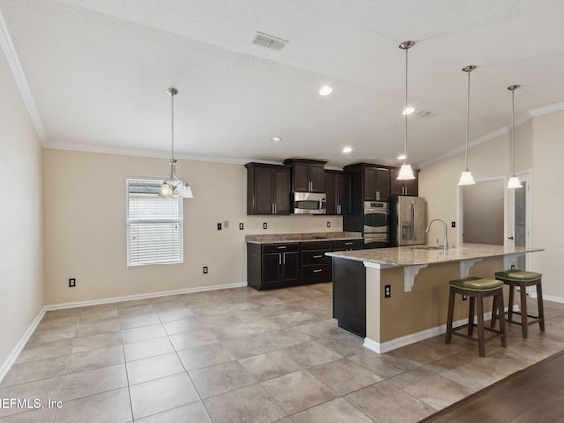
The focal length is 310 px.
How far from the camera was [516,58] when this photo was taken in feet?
10.5

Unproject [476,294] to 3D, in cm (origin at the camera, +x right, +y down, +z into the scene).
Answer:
(183, 79, 299)

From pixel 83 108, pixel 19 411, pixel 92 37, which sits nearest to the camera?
pixel 19 411

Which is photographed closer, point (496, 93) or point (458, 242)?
point (496, 93)

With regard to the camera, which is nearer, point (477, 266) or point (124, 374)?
point (124, 374)

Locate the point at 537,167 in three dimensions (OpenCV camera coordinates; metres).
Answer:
(3.95, -0.68, 4.92)

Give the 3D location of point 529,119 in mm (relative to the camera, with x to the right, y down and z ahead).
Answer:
(3911, -1460, 5026)

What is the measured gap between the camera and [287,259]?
5555 millimetres

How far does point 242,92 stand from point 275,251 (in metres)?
2.84

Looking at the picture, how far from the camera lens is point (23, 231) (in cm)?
315

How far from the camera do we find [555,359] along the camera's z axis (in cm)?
288

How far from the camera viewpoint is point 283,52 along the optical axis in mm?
2786

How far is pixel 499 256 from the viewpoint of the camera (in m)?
3.81

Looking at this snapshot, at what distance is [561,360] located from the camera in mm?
2861

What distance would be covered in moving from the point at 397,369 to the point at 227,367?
4.81ft

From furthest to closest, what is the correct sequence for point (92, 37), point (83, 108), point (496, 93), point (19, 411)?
point (496, 93) → point (83, 108) → point (92, 37) → point (19, 411)

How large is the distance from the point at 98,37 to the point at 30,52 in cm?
66

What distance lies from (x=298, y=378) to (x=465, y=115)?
4535mm

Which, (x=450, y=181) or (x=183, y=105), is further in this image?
(x=450, y=181)

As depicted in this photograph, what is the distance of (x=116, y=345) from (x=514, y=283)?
436 centimetres

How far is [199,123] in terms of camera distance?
407 centimetres

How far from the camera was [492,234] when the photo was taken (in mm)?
7571

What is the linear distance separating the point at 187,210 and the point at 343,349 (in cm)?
336
